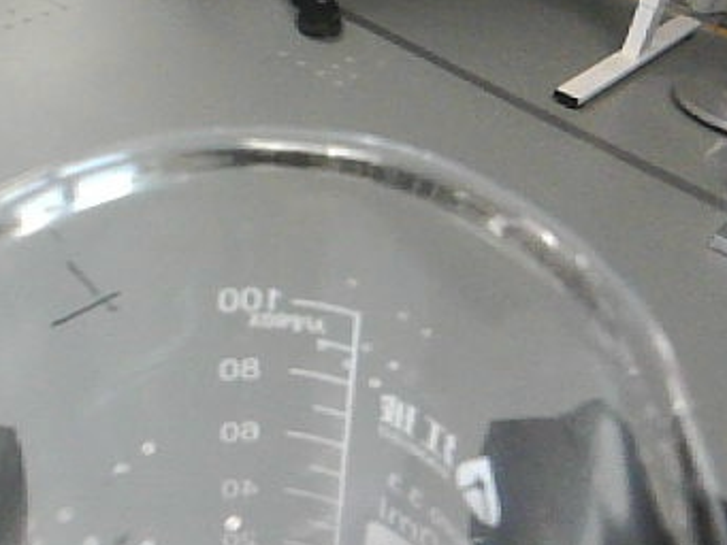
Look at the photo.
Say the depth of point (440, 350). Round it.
approx. 0.12 m
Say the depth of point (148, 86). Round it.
approx. 2.13 m
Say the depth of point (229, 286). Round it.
approx. 0.12 m
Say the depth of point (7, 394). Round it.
approx. 0.11 m
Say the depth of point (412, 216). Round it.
approx. 0.12 m
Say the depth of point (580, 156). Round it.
approx. 2.22 m
